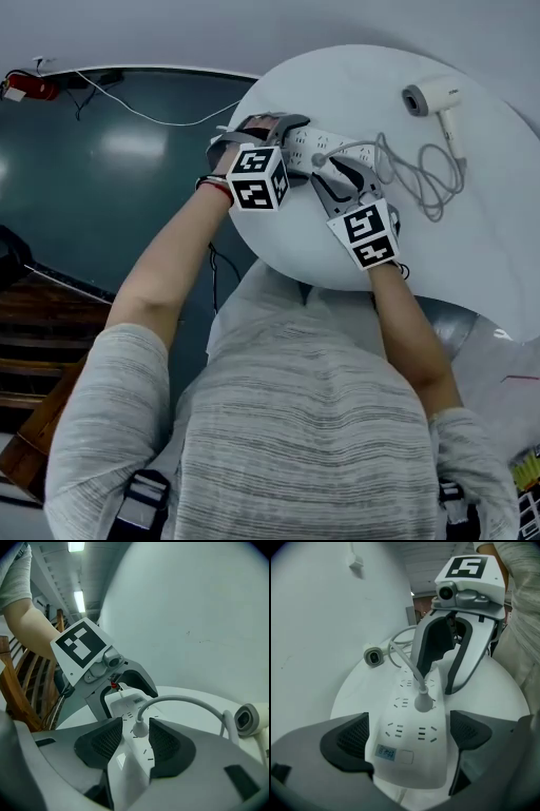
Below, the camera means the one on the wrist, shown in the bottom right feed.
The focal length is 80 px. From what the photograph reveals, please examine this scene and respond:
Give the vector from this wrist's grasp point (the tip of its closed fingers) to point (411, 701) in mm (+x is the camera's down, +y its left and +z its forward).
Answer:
(-14, 9, 10)

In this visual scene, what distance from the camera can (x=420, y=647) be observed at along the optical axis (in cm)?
11.1

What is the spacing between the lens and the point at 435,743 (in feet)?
0.228

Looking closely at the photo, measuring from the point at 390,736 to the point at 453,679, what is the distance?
105mm

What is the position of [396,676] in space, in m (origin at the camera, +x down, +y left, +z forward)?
(-0.001, 0.024, 0.223)

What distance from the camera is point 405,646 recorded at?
0.365m

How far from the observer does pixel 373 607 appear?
1.373ft

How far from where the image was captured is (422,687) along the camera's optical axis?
0.085 metres

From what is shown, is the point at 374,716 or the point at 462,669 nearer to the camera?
the point at 462,669

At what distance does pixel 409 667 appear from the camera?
0.314 feet

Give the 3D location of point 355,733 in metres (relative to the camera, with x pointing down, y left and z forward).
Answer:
(0.038, 0.034, 0.043)

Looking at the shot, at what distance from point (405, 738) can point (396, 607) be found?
1.088m

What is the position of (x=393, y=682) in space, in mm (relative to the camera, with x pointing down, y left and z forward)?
(16, 32, 207)

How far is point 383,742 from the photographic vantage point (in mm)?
81

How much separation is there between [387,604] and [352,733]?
0.871 m

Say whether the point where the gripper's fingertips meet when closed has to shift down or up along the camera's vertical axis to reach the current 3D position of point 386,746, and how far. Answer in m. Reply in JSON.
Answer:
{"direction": "down", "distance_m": 0.032}

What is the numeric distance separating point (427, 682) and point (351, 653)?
36.1 cm

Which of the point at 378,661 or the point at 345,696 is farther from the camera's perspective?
the point at 378,661

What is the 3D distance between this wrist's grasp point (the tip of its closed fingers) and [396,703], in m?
0.035

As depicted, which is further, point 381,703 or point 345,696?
point 345,696

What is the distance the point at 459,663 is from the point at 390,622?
0.771 meters

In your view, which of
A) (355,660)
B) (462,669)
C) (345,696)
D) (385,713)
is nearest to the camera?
(462,669)

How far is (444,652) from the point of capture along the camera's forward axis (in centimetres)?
13.4

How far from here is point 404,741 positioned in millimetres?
79

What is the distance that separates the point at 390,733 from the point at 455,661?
0.121 metres

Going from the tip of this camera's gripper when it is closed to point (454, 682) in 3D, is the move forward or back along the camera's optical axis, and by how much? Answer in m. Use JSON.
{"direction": "back", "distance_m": 0.028}

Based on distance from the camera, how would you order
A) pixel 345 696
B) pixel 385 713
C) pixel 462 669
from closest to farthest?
pixel 462 669 → pixel 385 713 → pixel 345 696
